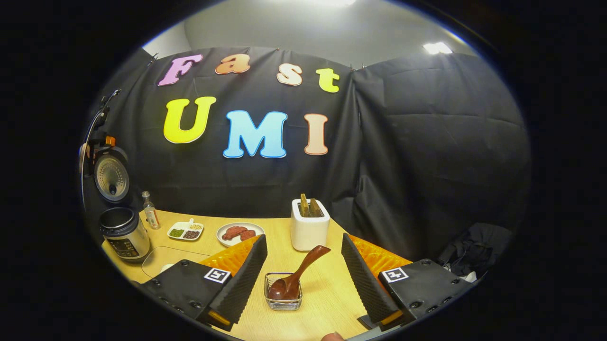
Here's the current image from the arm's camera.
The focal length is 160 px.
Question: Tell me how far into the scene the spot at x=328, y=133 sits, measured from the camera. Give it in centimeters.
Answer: 101.1 cm

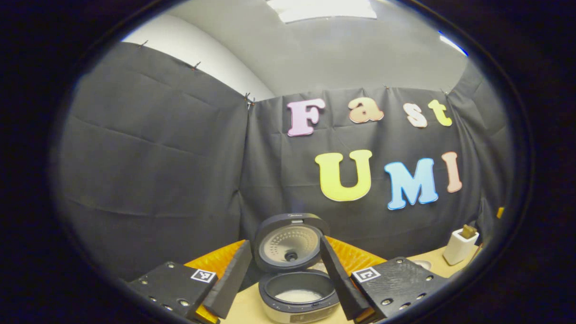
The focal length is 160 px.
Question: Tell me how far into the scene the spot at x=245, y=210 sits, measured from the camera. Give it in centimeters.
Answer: 94.6 cm

